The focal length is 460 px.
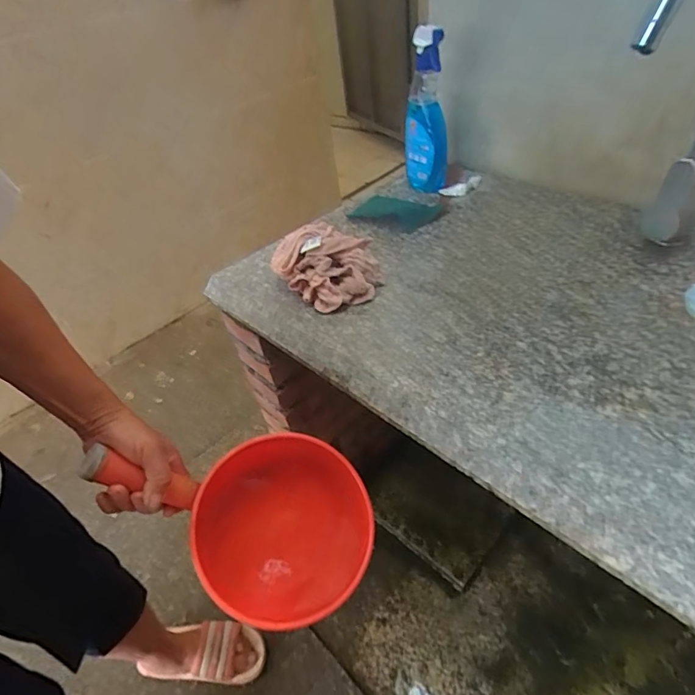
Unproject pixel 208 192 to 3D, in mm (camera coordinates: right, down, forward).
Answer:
(-493, -549, 1627)

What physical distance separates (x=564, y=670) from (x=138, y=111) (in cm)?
174.3

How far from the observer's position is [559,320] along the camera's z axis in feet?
1.758

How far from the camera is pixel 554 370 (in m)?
0.478

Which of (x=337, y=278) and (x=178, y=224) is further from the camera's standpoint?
(x=178, y=224)

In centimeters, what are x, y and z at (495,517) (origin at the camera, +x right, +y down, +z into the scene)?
(32.6, 37.3, 100.5)

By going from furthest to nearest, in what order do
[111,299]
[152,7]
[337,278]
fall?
[111,299] > [152,7] > [337,278]

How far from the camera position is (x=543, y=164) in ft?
2.968

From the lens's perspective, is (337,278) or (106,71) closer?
(337,278)

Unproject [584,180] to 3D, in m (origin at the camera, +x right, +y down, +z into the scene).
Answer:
(0.453, -0.318, 0.874)

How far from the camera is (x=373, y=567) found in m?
0.971

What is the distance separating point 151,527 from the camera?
1080 mm

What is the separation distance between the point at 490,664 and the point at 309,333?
2.387ft

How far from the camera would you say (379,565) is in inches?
38.33

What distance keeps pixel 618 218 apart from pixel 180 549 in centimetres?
108.7

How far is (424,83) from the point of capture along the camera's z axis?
756 millimetres

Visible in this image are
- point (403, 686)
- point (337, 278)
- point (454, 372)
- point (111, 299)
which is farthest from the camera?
point (111, 299)

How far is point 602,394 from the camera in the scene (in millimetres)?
448

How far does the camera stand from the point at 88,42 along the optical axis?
1.260 meters

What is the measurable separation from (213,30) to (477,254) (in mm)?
1258

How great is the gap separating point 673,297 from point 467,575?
2.200 feet

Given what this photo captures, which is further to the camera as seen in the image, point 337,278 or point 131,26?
point 131,26

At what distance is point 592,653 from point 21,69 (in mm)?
1933
